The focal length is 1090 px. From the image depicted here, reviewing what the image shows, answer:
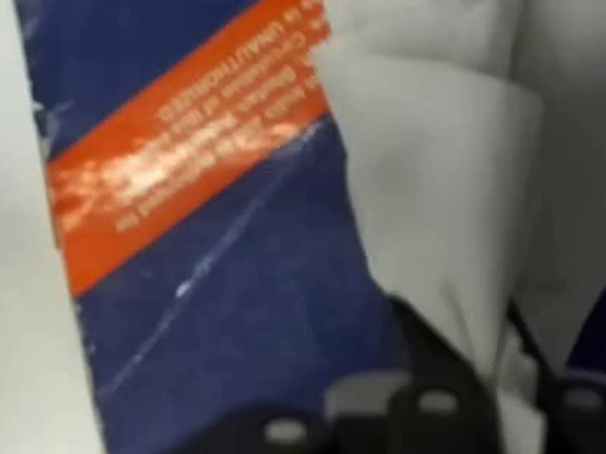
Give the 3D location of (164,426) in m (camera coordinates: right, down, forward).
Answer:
(-0.027, 0.038, 0.208)

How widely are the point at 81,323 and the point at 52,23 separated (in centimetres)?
5.8

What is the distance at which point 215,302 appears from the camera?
20.5 centimetres

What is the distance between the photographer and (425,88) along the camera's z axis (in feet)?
0.494

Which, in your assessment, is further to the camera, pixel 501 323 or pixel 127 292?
pixel 127 292

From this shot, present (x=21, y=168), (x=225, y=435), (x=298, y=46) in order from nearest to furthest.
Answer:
(x=225, y=435), (x=298, y=46), (x=21, y=168)

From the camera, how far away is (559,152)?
6.45 inches

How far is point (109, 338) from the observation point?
8.24 inches

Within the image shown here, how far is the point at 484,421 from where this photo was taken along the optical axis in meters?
0.126

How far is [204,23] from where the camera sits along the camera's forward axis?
201 mm

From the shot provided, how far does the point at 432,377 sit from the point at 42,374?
0.145 m

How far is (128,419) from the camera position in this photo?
0.688 ft

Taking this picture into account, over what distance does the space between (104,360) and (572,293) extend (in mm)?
92

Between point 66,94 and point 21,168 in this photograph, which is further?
point 21,168

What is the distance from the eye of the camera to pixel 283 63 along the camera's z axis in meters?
0.199

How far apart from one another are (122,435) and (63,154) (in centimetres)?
5.6

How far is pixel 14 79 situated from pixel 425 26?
0.411 ft

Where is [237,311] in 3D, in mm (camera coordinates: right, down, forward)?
(-12, 16, 204)

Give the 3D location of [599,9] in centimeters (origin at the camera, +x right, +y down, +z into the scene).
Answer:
(4.4, -3.2, 16.5)

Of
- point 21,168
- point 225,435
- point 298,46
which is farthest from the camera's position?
point 21,168

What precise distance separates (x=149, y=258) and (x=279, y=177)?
0.097 ft

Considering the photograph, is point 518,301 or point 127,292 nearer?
point 518,301

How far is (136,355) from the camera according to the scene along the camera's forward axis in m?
0.209
